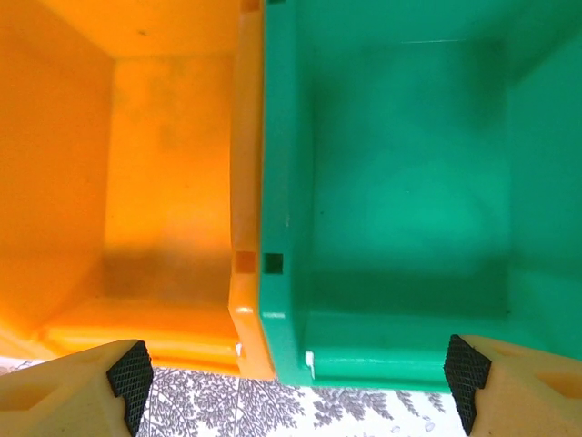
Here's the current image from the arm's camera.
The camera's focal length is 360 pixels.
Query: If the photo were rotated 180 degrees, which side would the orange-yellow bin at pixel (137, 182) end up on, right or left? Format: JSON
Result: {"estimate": "right"}
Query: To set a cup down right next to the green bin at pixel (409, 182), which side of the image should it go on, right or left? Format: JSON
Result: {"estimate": "right"}
